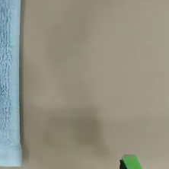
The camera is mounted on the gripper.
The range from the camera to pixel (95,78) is 0.192 meters.
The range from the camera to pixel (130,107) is 0.199 meters.
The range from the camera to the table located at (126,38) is 0.189 meters.
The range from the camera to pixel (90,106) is 0.196 meters.
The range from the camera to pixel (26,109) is 0.192 meters.
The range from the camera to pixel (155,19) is 0.188 meters.
